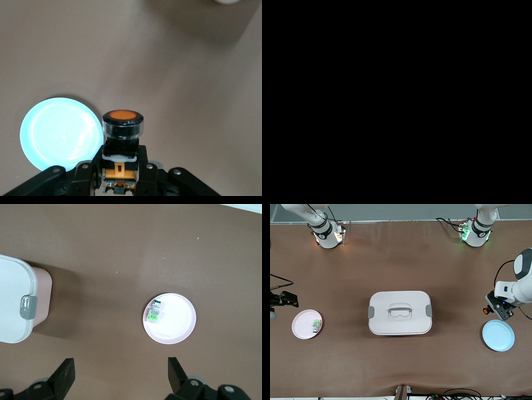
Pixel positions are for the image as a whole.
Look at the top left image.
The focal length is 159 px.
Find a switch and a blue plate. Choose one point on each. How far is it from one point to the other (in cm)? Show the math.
Switch: at (123, 134), depth ≈ 12.3 cm
Blue plate: at (60, 133), depth ≈ 36.8 cm
Offset across the image ≈ 16.8 cm
Depth offset = 36.8 − 12.3 = 24.5 cm
Total distance = √(offset across the image² + depth offset²) = √(16.8² + 24.5²) = 29.7 cm
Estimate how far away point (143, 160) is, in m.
0.129
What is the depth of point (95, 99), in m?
0.366
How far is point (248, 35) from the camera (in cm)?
36.3
